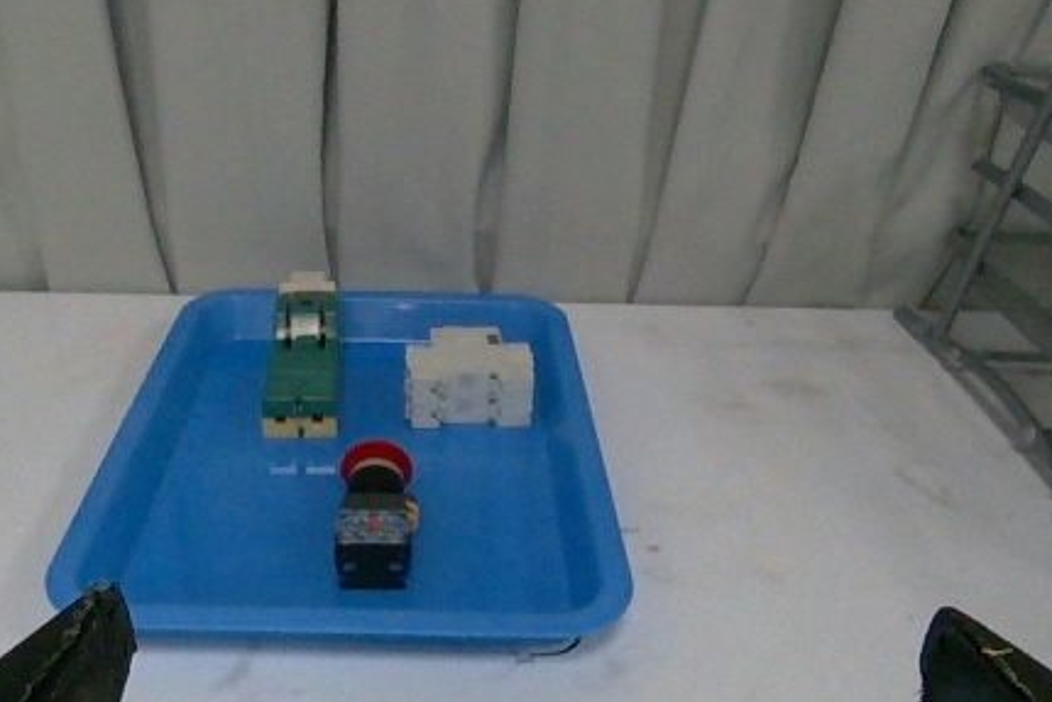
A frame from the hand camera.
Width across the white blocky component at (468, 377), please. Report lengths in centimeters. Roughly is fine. Best guess: 8 cm.
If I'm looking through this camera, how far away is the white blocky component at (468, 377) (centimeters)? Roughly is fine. It's 59 cm away.
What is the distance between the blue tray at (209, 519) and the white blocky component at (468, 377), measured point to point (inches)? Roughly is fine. Estimated: 7 in.
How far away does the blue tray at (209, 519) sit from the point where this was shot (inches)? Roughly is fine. 21 in or so.
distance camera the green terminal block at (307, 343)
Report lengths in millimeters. 621 mm.
